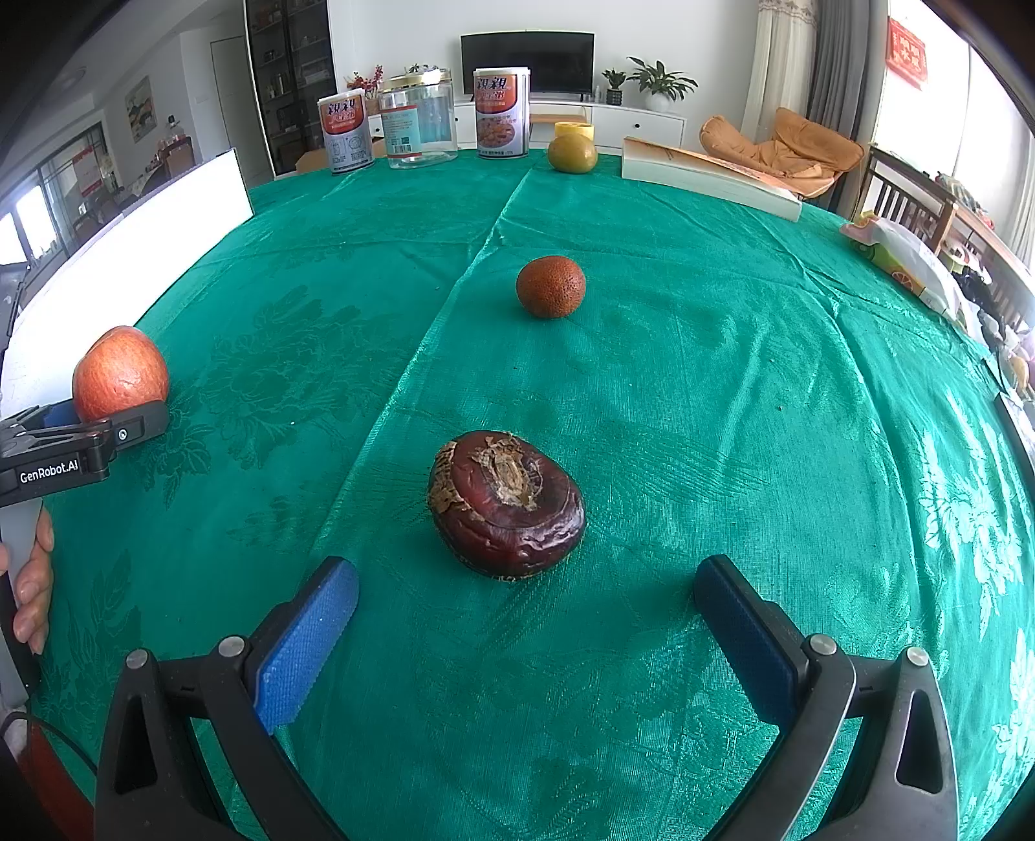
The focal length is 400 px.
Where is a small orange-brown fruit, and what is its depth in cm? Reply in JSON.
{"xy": [551, 284], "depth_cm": 17.3}
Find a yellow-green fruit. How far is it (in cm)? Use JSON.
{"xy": [573, 152], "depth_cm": 33.2}
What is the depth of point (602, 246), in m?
0.240
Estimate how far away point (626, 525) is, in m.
0.126
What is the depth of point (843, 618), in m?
0.099
